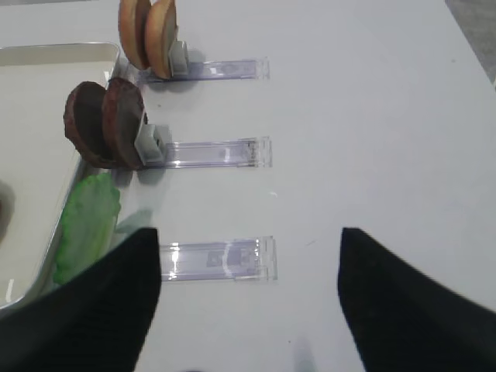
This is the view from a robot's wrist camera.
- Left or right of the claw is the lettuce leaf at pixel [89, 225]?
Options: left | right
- left
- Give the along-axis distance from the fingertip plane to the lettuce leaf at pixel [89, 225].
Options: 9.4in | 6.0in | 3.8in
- 6.0in
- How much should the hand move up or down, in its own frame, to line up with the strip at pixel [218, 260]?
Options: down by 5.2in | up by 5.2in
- down by 5.2in
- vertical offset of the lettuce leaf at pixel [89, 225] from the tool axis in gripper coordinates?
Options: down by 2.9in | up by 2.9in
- down by 2.9in
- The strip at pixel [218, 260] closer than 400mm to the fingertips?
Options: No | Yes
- Yes
